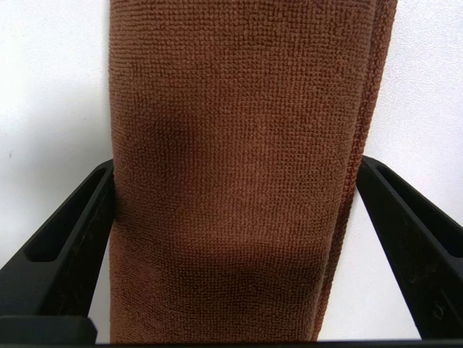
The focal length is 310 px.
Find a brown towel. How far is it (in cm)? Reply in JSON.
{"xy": [245, 76], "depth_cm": 8.6}
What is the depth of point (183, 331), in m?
0.115
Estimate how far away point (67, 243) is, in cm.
7.8
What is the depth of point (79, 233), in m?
0.082
